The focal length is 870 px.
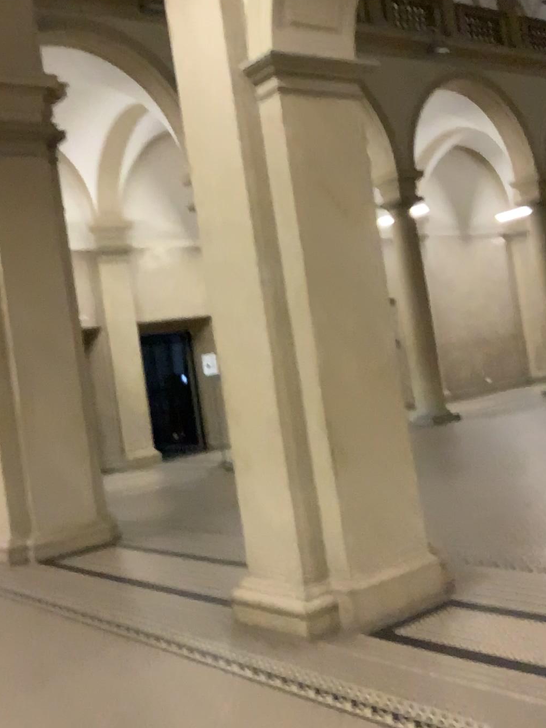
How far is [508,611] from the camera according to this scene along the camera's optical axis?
4.81 meters

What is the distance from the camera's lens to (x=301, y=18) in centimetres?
481

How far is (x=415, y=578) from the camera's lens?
5.00 metres

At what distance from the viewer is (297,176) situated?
487 cm

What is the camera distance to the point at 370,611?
15.9ft

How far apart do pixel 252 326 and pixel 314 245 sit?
1.88ft

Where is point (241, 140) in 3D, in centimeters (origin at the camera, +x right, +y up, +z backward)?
(-18, 126, -486)

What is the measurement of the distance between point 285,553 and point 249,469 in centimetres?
52

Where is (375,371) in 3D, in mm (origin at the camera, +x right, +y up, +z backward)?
(571, -42, -4884)

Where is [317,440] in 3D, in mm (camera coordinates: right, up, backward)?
(247, -420, -4795)

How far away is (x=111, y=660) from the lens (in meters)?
4.89

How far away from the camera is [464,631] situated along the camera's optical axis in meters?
4.63

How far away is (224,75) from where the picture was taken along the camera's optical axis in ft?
16.0

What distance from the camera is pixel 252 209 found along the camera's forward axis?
4.89m
